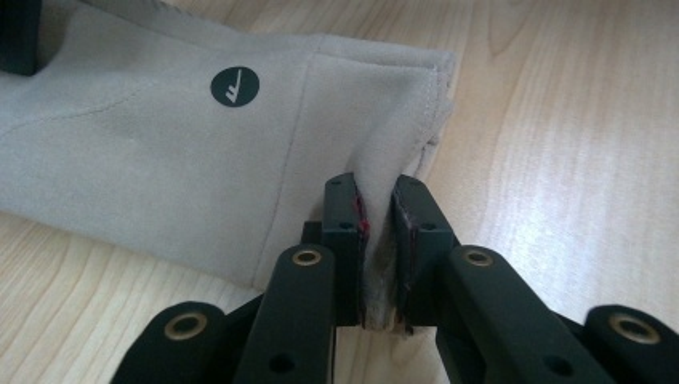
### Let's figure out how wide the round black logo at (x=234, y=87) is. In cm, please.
I'd estimate 1.9 cm.

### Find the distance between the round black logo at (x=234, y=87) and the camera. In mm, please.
It's roughly 140 mm from the lens.

